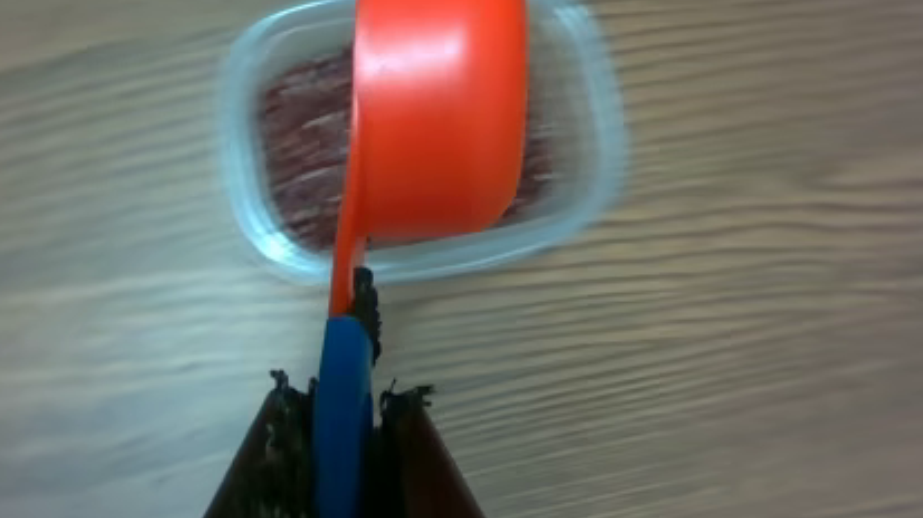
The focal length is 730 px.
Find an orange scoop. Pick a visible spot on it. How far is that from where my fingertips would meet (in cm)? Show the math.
Where the fingertips would meet: pixel (365, 432), depth: about 9.5 cm
Orange scoop: pixel (441, 21), depth: about 11.5 cm
Forward = object depth - fingertip depth = 11.5 - 9.5 = 2.0 cm
Right of the fingertips: about 1.2 cm
Down from the fingertips: about -5.8 cm
Straight-line distance = sqrt(forward^2 + right^2 + down^2) = sqrt(2.0^2 + 1.2^2 + (-5.8)^2) = 6.3 cm
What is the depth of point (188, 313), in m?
0.342
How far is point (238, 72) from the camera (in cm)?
29.2
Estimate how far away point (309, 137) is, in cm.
31.7
